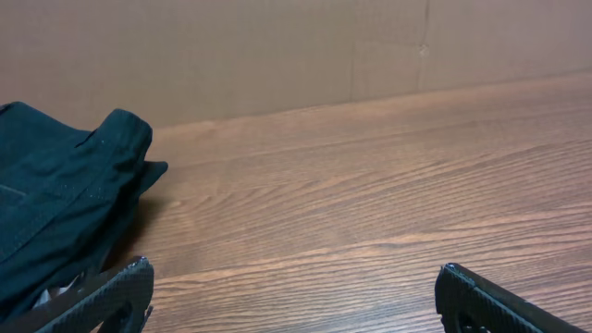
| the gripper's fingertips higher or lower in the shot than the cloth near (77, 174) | lower |
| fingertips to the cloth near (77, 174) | 25.3 cm |
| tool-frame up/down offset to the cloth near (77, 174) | down 4.8 cm |
